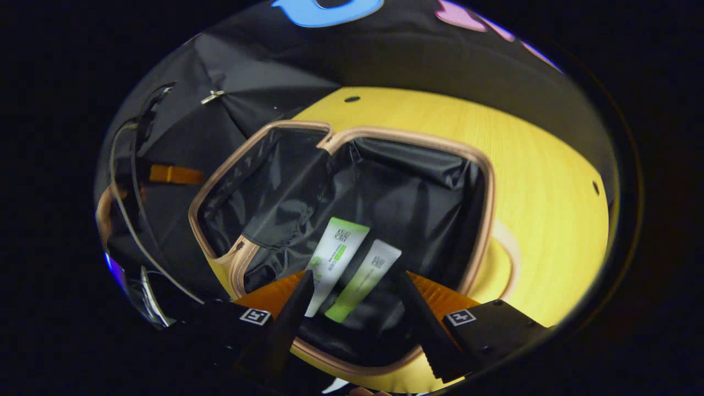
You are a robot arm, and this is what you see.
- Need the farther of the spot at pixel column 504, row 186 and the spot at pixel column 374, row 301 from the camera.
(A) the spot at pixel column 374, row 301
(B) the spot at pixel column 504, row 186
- B
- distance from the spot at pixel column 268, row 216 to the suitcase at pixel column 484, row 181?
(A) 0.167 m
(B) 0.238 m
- B
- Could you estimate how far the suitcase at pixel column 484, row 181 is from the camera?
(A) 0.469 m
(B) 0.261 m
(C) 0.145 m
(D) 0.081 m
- C
